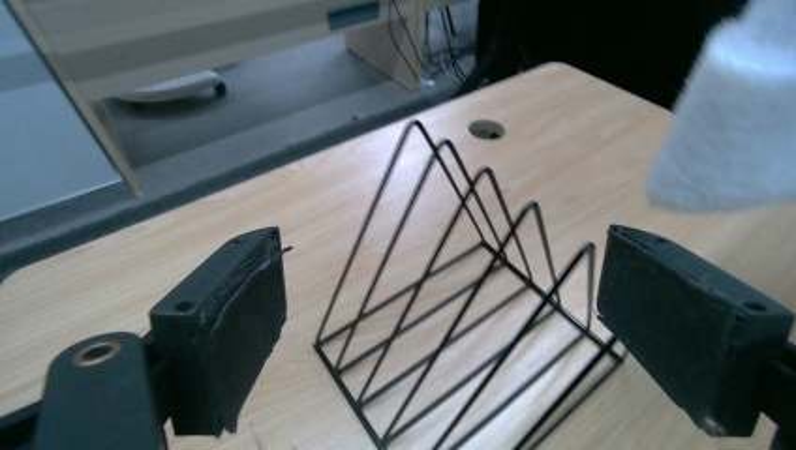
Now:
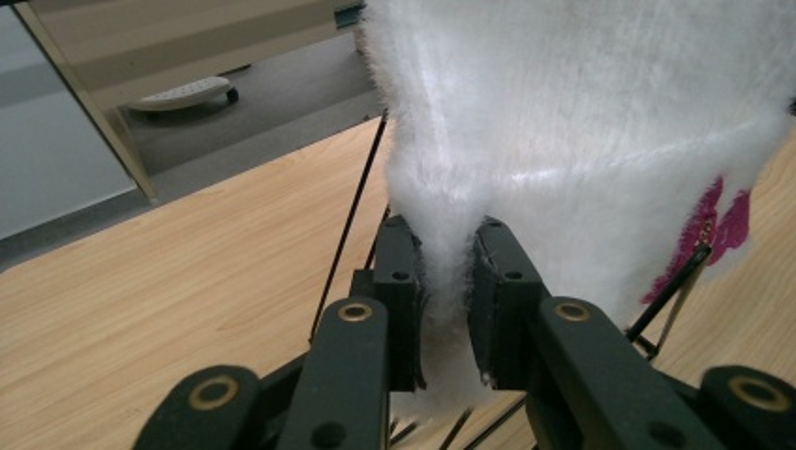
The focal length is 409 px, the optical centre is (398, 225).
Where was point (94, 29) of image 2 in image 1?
[85, 20]
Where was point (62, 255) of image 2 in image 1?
[73, 258]
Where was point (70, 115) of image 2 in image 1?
[56, 106]
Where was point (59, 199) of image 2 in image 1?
[41, 190]
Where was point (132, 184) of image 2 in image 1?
[117, 177]
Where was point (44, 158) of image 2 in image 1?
[27, 148]
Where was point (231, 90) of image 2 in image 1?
[220, 84]
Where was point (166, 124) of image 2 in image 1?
[151, 116]
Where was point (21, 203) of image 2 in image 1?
[1, 193]
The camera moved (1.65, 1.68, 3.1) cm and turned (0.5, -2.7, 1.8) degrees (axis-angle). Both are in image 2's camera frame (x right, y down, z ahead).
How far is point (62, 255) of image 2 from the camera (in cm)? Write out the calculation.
Match in image 1: (73, 258)
Lens distortion: small
Without the rotation = (73, 258) rotated by (-0.5, 2.7, -1.8) degrees = (104, 270)
Shift in x = 104 − 62 = 42 px
Pixels from centre = 104 − 398 = -294 px
Depth = (focal length × move right − pixels from centre × move ahead) / shift = (409 × 1.65 − (-294) × 3.1) / 42 = (674.85 − (-911.4)) / 42 = 1586.25 / 42 = 37.8 cm
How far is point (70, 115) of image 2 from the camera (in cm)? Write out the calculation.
Match in image 1: (56, 106)
Lens distortion: small
Without the rotation = (56, 106) rotated by (-0.5, 2.7, -1.8) degrees = (85, 124)
Shift in x = 85 − 70 = 15 px
Pixels from centre = 85 − 398 = -313 px
Depth = (focal length × move right − pixels from centre × move ahead) / shift = (409 × 1.65 − (-313) × 3.1) / 15 = (674.85 − (-970.3)) / 15 = 1645.15 / 15 = 109.7 cm
